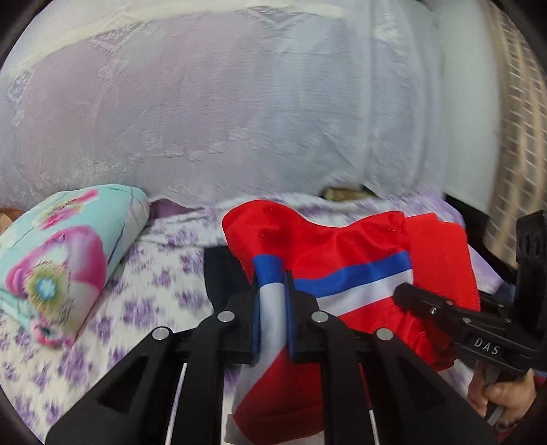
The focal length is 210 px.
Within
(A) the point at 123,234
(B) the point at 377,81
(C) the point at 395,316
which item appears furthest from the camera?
(B) the point at 377,81

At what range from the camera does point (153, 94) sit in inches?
15.24

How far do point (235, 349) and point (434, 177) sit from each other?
882mm

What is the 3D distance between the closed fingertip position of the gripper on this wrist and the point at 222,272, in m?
0.222

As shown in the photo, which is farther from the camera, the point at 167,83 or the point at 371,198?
the point at 371,198

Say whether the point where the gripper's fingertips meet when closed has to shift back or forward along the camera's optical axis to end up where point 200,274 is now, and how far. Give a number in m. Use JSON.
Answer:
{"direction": "forward", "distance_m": 0.249}

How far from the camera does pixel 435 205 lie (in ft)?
1.706

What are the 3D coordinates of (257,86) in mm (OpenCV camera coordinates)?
(-32, -331, 422)

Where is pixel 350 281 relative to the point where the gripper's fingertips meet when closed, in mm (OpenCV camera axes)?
(56, 5, 6)

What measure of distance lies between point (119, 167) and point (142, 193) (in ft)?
0.354

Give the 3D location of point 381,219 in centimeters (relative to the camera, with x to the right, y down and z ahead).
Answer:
(9.8, -0.4, 16.8)

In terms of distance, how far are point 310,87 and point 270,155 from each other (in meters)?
0.203

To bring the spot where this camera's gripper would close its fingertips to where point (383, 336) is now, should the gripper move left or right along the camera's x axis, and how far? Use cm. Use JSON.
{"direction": "right", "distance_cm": 4.0}

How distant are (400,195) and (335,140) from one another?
297 mm

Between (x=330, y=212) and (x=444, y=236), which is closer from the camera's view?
(x=444, y=236)

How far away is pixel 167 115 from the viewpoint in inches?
16.61

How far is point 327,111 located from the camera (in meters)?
0.446

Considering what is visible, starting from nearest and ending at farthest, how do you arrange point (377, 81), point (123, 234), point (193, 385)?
point (193, 385) → point (123, 234) → point (377, 81)

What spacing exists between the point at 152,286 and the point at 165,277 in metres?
0.032

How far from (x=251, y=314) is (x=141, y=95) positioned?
0.569m

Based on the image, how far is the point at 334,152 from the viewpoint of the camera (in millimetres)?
487

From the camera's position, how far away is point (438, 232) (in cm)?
15.1

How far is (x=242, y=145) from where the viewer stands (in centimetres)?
47.7

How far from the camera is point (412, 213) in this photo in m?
0.542

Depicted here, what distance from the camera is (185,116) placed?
1.423 ft

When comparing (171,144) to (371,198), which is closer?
(171,144)

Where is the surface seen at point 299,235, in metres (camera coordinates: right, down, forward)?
(0.021, 0.008, 0.161)
